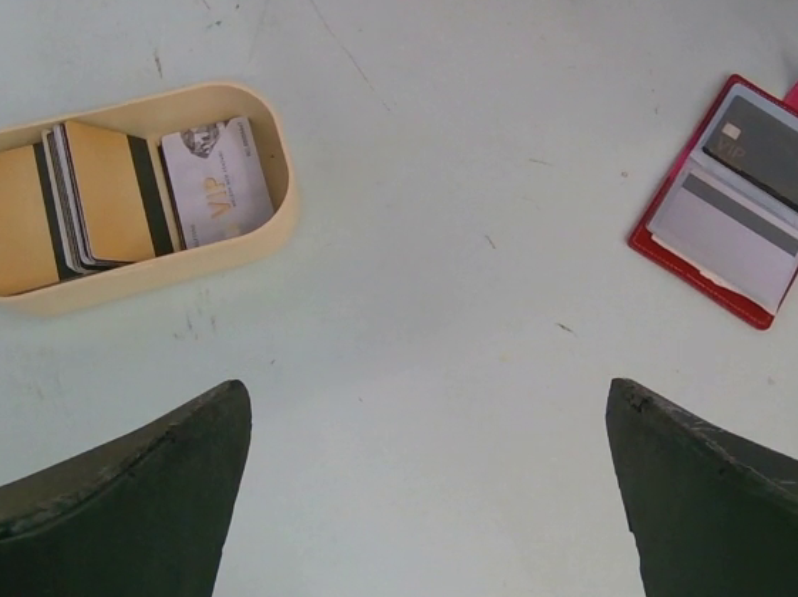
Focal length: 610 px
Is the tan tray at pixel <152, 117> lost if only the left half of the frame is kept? No.
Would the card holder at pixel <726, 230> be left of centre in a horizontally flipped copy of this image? Yes.
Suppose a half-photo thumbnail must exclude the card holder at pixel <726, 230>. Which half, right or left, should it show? Left.
